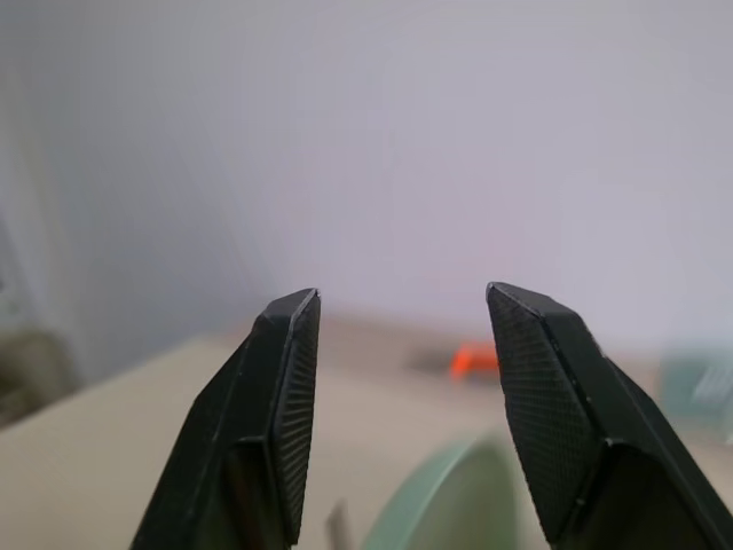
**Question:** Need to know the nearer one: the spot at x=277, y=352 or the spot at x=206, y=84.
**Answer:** The spot at x=277, y=352, by the look of it.

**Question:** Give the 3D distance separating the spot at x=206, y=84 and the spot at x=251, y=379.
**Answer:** Just about 91.1 cm.

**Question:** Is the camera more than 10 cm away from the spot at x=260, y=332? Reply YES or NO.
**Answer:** NO

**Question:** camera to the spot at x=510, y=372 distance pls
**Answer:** The spot at x=510, y=372 sits about 8.6 cm away.

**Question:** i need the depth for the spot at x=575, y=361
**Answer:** 6.5 cm, roughly.

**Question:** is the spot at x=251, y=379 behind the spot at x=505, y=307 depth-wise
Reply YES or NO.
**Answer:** NO

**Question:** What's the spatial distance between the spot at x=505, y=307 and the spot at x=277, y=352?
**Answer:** Approximately 4.7 cm.

